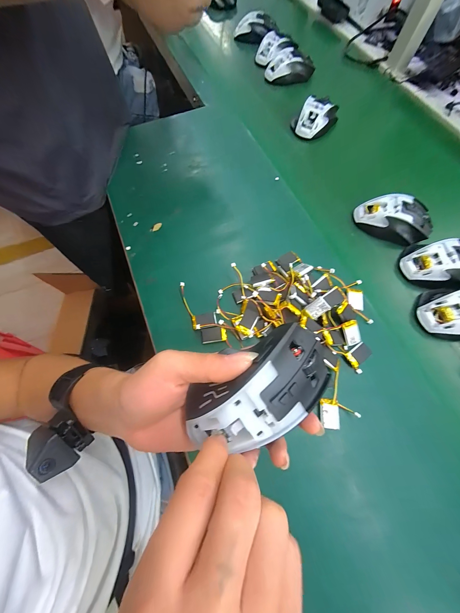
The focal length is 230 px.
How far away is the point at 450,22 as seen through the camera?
530mm

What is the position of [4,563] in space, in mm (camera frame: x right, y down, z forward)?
(-186, 212, 190)

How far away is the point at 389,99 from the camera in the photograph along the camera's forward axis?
594 millimetres

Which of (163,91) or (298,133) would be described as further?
(163,91)

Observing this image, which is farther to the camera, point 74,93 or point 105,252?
point 105,252

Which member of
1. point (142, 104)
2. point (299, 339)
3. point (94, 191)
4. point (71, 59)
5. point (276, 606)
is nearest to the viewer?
point (276, 606)

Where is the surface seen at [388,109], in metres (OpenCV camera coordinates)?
(0.421, -0.521, 0.612)

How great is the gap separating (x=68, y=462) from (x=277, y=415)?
19.1cm

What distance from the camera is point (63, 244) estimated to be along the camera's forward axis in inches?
18.47

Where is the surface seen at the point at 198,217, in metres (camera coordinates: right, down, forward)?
(-0.055, -0.153, 0.400)

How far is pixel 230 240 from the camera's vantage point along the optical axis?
375 mm

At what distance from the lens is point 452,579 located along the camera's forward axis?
0.747 ft

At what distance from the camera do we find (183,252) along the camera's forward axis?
14.57 inches

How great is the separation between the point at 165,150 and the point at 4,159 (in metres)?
0.25

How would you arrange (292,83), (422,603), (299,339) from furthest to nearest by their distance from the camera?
1. (292,83)
2. (422,603)
3. (299,339)

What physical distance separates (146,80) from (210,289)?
863 millimetres

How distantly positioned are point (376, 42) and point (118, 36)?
0.75 metres

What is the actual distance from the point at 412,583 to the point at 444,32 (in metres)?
1.03

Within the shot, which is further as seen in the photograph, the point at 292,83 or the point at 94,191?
the point at 292,83

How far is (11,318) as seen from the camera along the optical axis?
4.003 ft

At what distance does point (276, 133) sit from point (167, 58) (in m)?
0.48

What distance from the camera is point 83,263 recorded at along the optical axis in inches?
20.27

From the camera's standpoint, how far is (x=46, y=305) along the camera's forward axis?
4.119 ft
